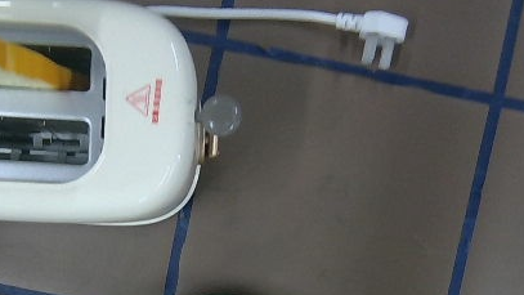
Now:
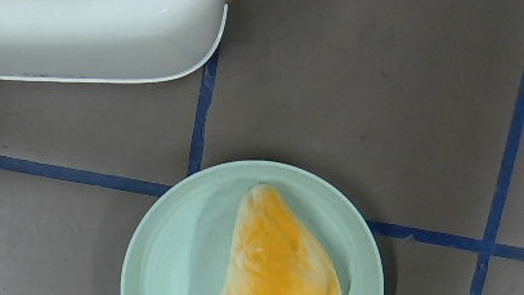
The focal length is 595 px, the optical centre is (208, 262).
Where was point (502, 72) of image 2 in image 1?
[446, 220]
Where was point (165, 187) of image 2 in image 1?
out of view
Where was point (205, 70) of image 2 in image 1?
[180, 213]
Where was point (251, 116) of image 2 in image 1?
[221, 252]
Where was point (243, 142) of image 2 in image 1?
[214, 275]
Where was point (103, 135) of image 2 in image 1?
[87, 266]
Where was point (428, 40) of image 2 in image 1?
[379, 191]
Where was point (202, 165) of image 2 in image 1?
out of view
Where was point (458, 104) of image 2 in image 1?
[407, 247]
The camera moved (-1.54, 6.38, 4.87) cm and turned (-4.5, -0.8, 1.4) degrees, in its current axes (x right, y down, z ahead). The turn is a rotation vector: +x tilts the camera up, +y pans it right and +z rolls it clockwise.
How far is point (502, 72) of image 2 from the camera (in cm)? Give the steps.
In image 1: (446, 220)
Lens distortion: small
Corrected for the turn = (446, 220) rotated by (4.5, 0.8, -1.4) degrees = (456, 166)
Parallax in y = 166 - 72 = 94 px
Pixels from centre = 166 - 262 = -96 px
Depth = (focal length * move down - pixels from centre * move ahead) / parallax = (595 * 6.38 - (-96) * 4.87) / 94 = (3796.1 - (-467.52)) / 94 = 4263.62 / 94 = 45.4 cm
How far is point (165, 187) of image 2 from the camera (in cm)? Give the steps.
In image 1: out of view, so can't triangulate
Depth by eye ~ 46.4 cm
